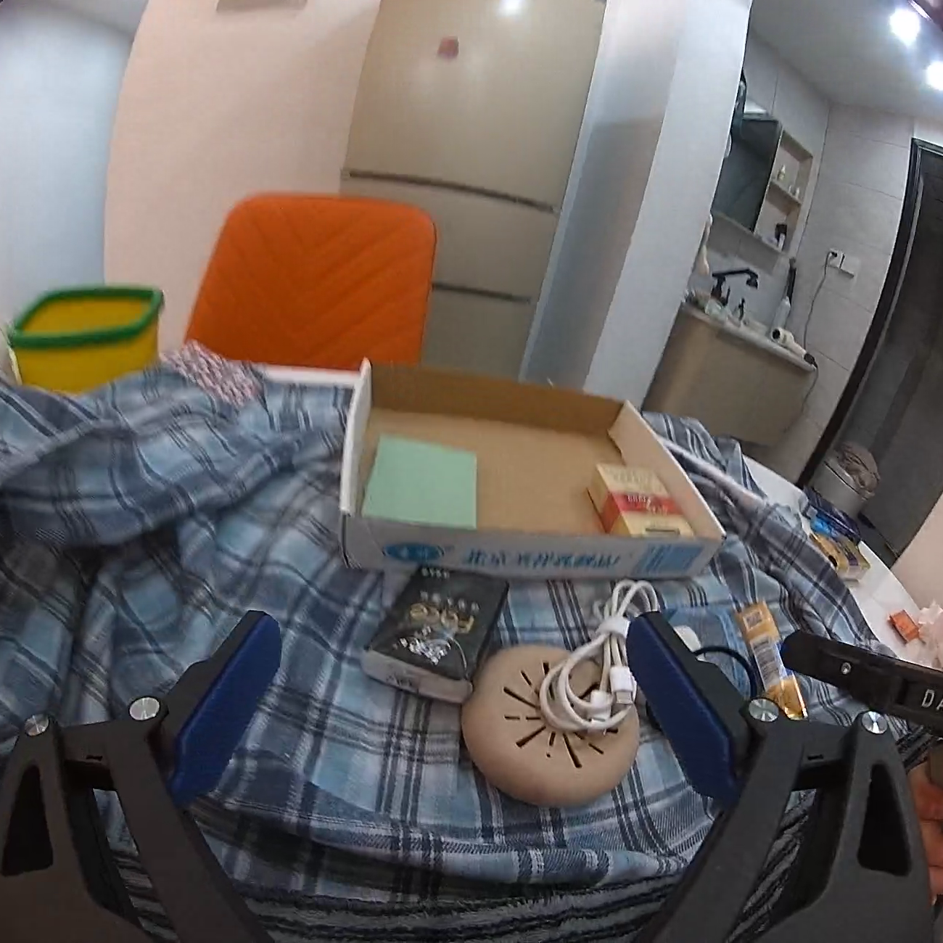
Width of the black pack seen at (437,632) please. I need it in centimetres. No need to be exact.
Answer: Close to 5 cm.
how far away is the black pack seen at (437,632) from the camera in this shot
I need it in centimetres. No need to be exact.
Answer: Maybe 18 cm.
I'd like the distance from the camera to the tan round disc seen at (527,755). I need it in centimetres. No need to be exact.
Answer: The camera is 15 cm from the tan round disc seen at (527,755).
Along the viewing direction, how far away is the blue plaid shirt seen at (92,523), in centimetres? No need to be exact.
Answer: 14 cm, roughly.
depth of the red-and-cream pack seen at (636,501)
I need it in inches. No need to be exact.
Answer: 12 in.
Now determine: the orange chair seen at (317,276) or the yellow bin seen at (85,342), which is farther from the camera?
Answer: The orange chair is further away.
